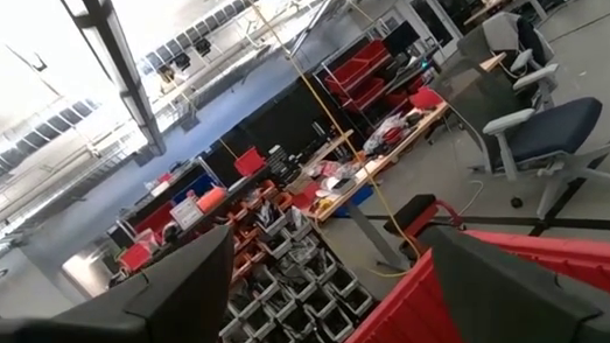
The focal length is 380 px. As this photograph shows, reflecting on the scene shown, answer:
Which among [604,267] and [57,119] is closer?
[604,267]

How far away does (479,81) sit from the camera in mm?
2331

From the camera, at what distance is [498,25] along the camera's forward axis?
9.210ft

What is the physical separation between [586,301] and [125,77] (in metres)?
2.879

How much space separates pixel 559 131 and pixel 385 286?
136.1 centimetres

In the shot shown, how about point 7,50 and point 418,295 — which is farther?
point 7,50

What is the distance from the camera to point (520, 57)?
2.588m

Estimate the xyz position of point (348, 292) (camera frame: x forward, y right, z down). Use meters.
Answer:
(2.264, 0.257, 0.723)

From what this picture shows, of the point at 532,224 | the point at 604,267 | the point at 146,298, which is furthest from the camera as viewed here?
the point at 532,224

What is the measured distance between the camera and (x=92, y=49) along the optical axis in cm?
204.8

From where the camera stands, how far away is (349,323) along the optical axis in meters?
2.221

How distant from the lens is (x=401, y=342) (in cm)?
47.6

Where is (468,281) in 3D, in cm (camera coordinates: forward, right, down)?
(8.8, 3.8, 2.5)

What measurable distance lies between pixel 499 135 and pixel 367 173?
71.5 centimetres

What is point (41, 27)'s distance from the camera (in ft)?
8.738

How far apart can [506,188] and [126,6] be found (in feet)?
10.773

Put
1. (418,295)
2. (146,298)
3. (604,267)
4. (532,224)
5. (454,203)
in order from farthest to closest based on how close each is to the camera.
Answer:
(454,203) > (532,224) > (418,295) > (604,267) > (146,298)

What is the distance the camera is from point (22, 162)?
11.893ft

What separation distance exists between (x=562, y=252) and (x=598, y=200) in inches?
77.58

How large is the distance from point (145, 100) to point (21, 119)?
1.275 metres

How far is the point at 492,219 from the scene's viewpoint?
7.955ft

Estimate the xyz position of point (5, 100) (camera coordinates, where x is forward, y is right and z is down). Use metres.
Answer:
(3.078, -2.517, -0.593)

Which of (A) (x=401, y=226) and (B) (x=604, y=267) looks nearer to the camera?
(B) (x=604, y=267)
